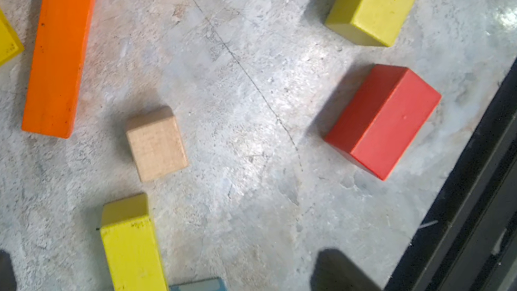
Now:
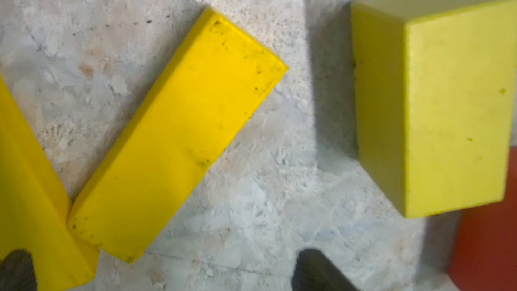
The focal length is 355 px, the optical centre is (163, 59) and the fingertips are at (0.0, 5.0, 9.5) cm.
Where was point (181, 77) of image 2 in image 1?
out of view
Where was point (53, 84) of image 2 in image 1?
out of view
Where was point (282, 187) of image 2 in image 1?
[281, 10]
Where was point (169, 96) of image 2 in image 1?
out of view
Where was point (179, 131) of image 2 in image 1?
out of view
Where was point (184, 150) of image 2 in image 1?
out of view
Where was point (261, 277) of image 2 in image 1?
[232, 60]
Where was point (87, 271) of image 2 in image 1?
out of view
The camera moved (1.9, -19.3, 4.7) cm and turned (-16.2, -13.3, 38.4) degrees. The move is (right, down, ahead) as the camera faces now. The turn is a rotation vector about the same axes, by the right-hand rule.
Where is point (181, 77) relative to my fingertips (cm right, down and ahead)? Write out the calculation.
Match in image 1: out of view, so can't triangulate
Depth by eye ≈ 11.3 cm
Right of the camera = (x - centre x) × depth / focal length = (181 - 163) × 11.3 / 355 = 0.6 cm
Down from the camera = (y - centre y) × depth / focal length = (77 - 59) × 11.3 / 355 = 0.6 cm
Offset = (right, down, depth) - fingertips = (0.6, 0.6, 11.3) - (0.0, 5.0, 9.5) = (0.6, -4.4, 1.8) cm
Is that point where the fingertips would close? no
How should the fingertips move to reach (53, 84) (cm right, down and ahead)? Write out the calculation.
Match in image 1: out of view, so can't triangulate
Depth by eye ≈ 13.1 cm
Right of the camera = (x - centre x) × depth / focal length = (53 - 163) × 13.1 / 355 = -4.1 cm
Down from the camera = (y - centre y) × depth / focal length = (84 - 59) × 13.1 / 355 = 0.9 cm
Offset = (right, down, depth) - fingertips = (-4.1, 0.9, 13.1) - (0.0, 5.0, 9.5) = (-4.1, -4.1, 3.6) cm
Is that point where the fingertips would close? no
